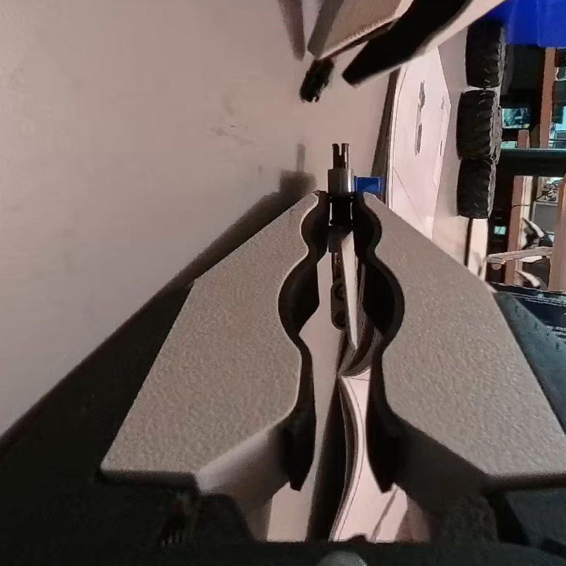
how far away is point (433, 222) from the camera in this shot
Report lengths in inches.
12.8 in
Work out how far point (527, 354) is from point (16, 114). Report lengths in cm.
8.5 cm
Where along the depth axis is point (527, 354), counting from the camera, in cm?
7.8 cm
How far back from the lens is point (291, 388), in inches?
3.0 in
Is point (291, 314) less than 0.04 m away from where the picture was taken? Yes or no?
no
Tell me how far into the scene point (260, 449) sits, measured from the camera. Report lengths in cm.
7.1 cm
